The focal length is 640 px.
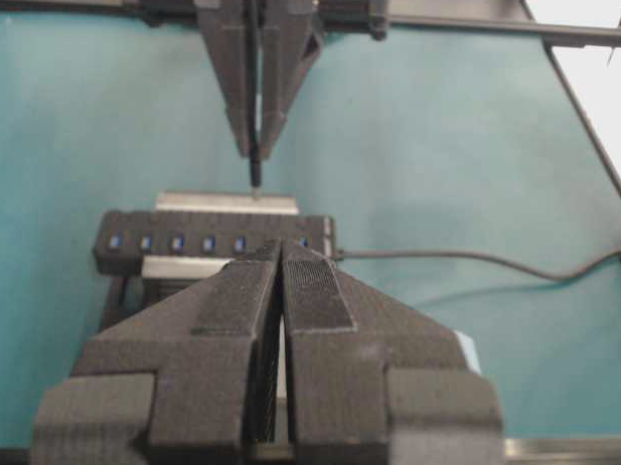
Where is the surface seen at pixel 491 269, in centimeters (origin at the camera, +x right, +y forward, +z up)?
(14.3, 50.9, -2.9)

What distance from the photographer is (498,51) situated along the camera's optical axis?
753 millimetres

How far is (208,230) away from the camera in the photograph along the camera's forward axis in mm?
441

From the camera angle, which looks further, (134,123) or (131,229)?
(134,123)

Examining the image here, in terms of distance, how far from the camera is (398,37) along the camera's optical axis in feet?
2.49

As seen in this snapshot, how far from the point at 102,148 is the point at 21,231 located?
0.12m

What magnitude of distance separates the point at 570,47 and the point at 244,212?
0.53 m

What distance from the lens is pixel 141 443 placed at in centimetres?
7.1

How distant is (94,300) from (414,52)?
46.8cm

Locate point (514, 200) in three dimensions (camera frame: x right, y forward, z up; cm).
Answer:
(18.1, 57.0, 2.8)

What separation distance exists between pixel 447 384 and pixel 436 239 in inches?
18.21

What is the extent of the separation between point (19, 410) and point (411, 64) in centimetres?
52.9

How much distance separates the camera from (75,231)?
0.50 m

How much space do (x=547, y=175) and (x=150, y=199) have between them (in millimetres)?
361

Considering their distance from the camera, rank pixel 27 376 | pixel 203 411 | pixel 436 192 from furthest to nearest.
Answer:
pixel 436 192 > pixel 27 376 > pixel 203 411

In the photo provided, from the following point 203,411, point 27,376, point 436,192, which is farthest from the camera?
point 436,192

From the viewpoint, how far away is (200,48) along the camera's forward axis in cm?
71.0

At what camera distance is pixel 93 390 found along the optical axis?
2.97 inches

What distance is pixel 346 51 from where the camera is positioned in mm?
728

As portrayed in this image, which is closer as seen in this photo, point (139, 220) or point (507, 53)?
point (139, 220)

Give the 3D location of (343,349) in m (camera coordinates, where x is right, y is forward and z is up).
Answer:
(0.004, 0.081, -0.015)

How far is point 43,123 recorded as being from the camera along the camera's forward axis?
23.46 inches

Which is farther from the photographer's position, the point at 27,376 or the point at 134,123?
the point at 134,123
